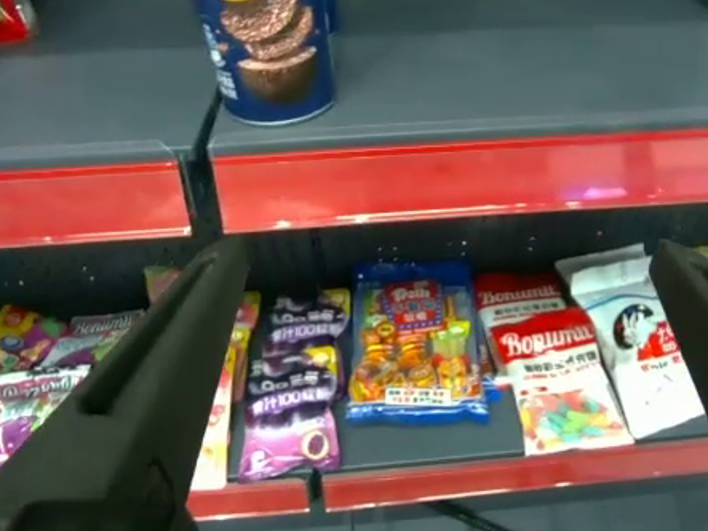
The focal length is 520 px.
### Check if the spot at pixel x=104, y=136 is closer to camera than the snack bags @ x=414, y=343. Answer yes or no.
yes

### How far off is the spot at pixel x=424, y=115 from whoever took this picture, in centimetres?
That's 28.9 centimetres.

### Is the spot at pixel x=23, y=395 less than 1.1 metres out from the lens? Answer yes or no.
yes

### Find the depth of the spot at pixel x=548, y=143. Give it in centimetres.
I'd estimate 27.0 centimetres.

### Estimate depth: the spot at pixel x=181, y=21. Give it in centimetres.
I'd estimate 41.9 centimetres.

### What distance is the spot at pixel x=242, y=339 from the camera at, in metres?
0.682 metres.

